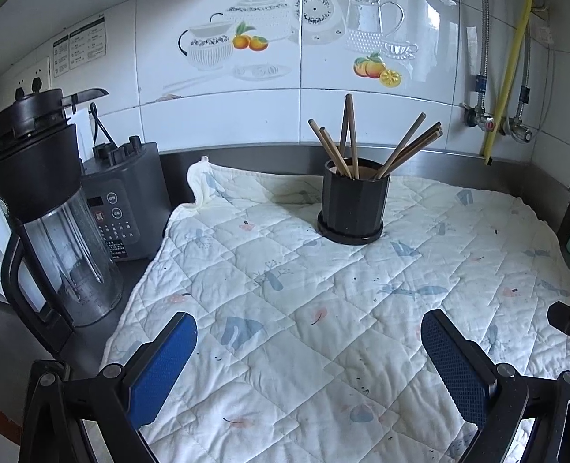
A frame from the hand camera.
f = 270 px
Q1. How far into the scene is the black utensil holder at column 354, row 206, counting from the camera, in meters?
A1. 0.387

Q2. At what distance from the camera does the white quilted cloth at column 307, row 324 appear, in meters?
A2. 0.290

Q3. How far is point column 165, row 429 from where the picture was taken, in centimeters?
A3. 18.1

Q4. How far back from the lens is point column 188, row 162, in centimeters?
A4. 49.5

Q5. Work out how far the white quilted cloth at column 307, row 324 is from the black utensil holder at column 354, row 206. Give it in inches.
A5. 7.4

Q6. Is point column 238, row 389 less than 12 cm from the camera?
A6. no

